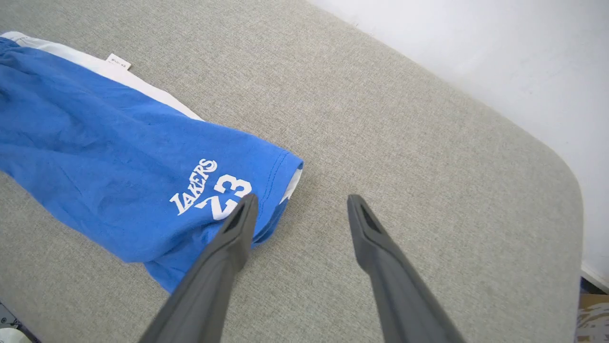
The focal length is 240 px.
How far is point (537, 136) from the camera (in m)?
0.422
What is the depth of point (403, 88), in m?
0.305
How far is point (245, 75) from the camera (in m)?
0.259
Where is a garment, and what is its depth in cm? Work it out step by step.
Pixel: (95, 143)
Endpoints: (87, 236), (154, 98)
Span in pixels = sqrt((154 - 87)^2 + (236 - 98)^2) = 153 px
Physical span ≈ 12.7 cm
Distance = focal length * physical span / span in pixels = 240 * 12.7 / 153 = 19.9 cm
